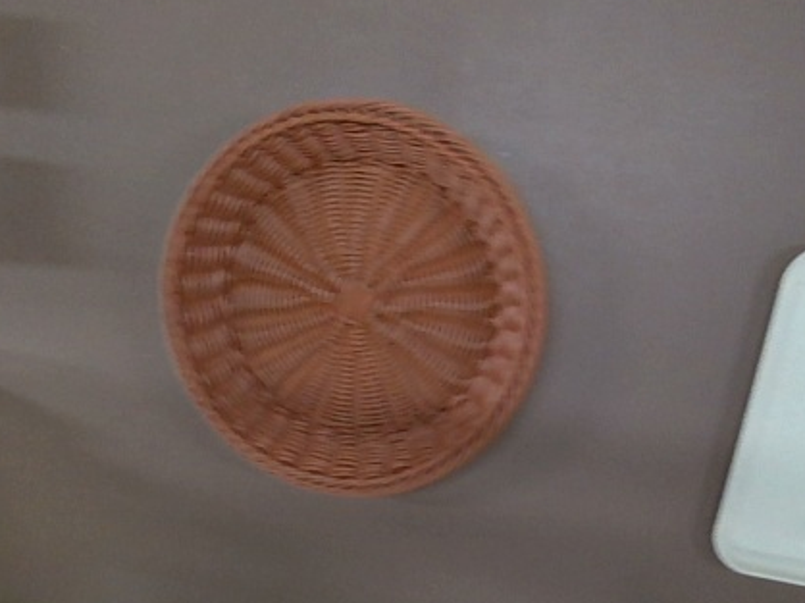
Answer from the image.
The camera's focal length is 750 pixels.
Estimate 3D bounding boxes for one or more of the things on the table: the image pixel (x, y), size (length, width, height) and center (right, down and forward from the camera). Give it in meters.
round wicker basket: [353, 291]; [0.285, 0.283, 0.058]; [-0.036, 0.004, 0.591] m

